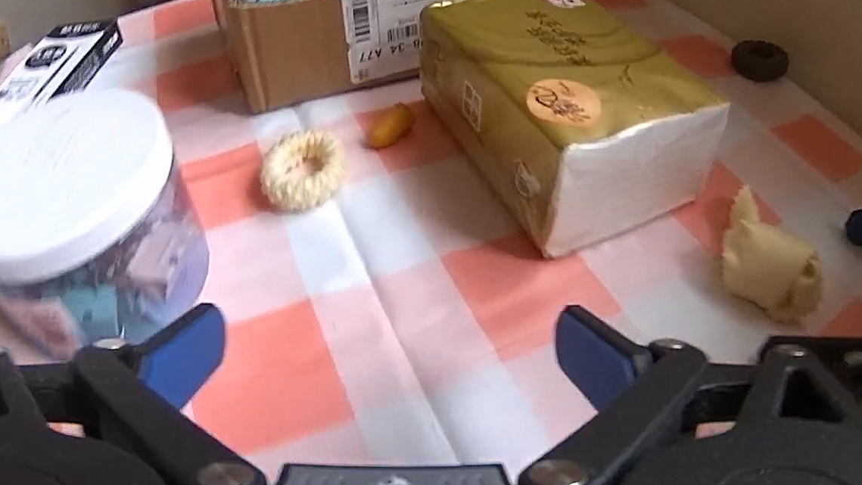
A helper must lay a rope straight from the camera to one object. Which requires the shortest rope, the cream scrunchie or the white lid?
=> The white lid
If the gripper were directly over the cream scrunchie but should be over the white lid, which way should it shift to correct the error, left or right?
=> Left
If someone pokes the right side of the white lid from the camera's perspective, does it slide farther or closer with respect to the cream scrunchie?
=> Farther
